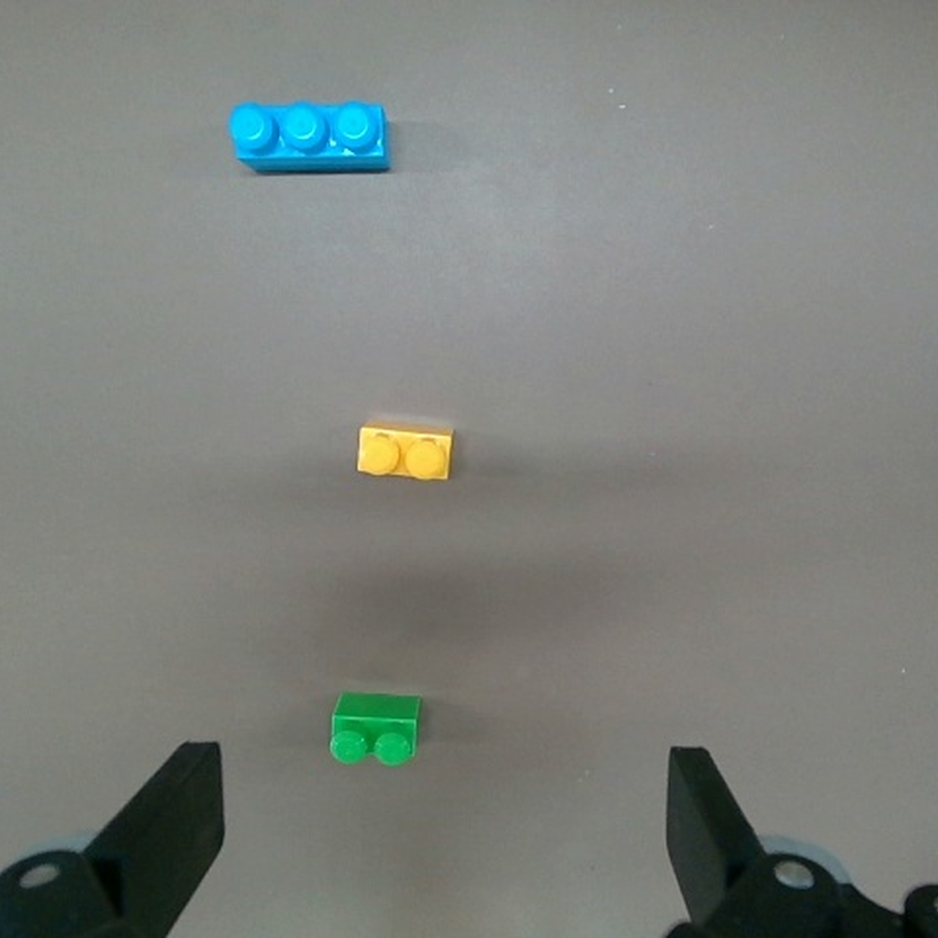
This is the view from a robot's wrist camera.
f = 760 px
Input: My fingers need to get to the yellow block. Left or right, up or down, forward or back, by how much each? Report lengths in millimetres. Digits only. Use signs: + is right and down and forward.
Output: (-53, -49, 363)
Input: Is the blue three-stud brick at pixel (280, 137) sitting left or right of the fingertips?
Output: left
Input: To grab the green two-stud brick at pixel (376, 724), do I steer left or right?
Output: left
Input: Forward gap along the approach axis between gripper tips and the green two-stud brick at pixel (376, 724)? Report lengths in millimetres. Digits only.
Output: 385
